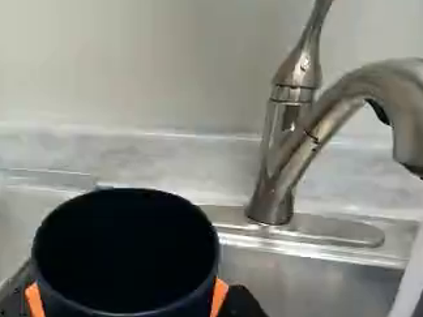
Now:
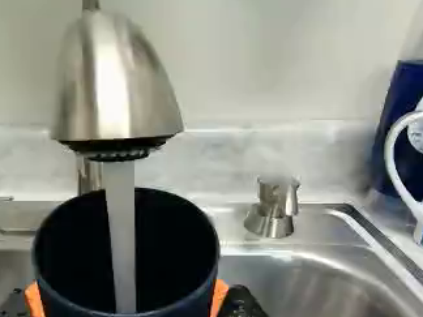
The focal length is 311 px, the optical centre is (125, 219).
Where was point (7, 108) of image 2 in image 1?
[177, 114]
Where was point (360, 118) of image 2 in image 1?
out of view
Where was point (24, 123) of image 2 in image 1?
[190, 127]
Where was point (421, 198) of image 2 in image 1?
out of view
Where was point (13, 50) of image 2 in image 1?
[197, 62]
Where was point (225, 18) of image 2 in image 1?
[419, 39]
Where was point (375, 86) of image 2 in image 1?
out of view
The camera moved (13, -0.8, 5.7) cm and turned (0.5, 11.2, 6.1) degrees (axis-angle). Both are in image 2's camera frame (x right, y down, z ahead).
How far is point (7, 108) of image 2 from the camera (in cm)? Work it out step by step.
In image 1: (177, 114)
Lens distortion: small
With the camera's turn undone = (177, 114) rotated by (-0.5, -11.2, -6.1) degrees = (105, 116)
Parallax in x = 105 - 7 = 98 px
Pixels from centre = 105 - 125 = -20 px
Depth = (focal length × move right - pixels from centre × move ahead) / parallax = (311 × 13 - (-20) × 5.7) / 98 = (4043 - (-114)) / 98 = 4157 / 98 = 42.4 cm
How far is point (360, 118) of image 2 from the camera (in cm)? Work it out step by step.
In image 1: out of view, so can't triangulate
Depth ≈ 39.3 cm
